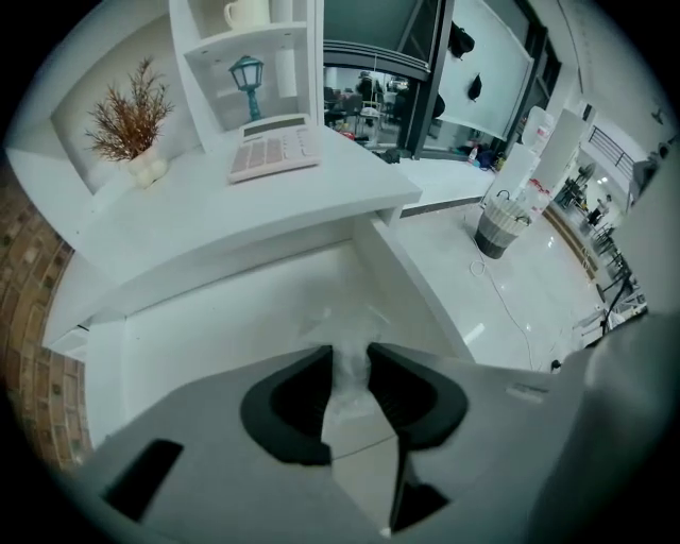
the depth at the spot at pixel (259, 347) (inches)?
Looks like 7.4 inches.

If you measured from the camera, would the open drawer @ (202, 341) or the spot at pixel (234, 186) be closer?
I'd say the spot at pixel (234, 186).

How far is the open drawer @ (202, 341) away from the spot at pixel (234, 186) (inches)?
Estimated: 8.8 inches.

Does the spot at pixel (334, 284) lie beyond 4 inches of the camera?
Yes

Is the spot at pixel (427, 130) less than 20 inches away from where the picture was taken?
No

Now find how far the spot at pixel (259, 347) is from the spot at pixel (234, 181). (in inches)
Estimated: 8.4 inches.

